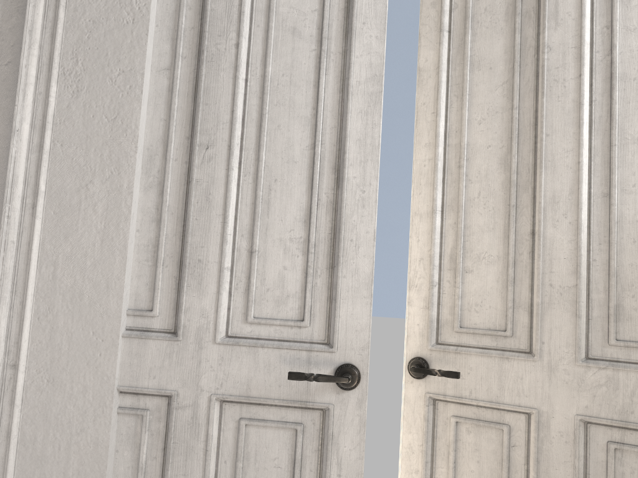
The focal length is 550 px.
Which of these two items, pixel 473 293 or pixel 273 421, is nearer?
pixel 273 421

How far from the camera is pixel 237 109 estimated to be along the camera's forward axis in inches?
70.8

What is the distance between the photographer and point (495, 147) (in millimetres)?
1986

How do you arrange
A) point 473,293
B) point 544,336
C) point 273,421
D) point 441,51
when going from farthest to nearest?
point 441,51, point 473,293, point 544,336, point 273,421

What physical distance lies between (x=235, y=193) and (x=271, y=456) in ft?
2.72

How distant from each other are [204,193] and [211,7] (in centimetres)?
63

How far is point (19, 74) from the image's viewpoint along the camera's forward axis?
1.82m

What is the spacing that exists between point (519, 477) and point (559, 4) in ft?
5.29

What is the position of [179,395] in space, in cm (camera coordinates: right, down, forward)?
(-44, 47, 172)

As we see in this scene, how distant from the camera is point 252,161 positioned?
1794 mm

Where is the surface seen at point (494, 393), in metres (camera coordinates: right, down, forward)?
(0.59, 0.51, 1.87)

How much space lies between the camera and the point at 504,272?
6.29 feet

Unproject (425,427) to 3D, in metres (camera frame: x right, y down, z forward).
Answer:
(0.38, 0.65, 1.97)

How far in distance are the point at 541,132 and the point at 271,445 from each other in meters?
1.36

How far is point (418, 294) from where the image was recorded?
204cm

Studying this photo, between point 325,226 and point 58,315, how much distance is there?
906 mm

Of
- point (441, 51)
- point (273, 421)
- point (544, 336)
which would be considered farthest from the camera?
point (441, 51)

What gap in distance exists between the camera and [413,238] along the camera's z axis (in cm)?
208

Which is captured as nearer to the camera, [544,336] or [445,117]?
[544,336]

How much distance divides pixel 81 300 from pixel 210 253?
0.44 meters

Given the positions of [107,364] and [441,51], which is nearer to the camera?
[107,364]

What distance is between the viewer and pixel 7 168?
1.85 m

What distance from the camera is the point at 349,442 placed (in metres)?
1.65
